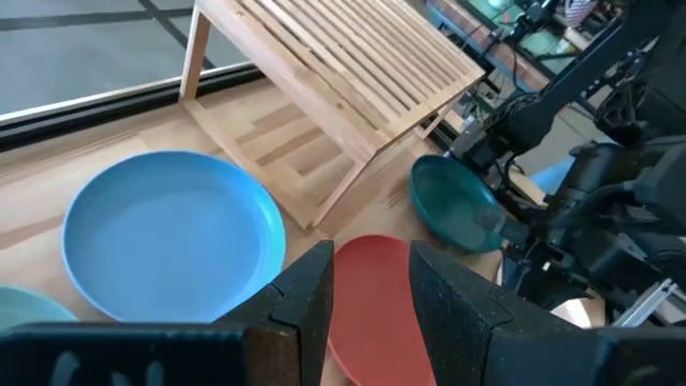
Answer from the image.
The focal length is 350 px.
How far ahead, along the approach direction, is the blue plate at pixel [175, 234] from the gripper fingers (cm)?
22.7 cm
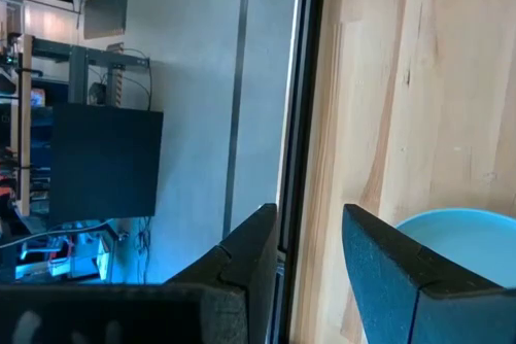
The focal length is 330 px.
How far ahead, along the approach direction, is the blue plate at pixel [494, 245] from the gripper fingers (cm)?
11.0 cm
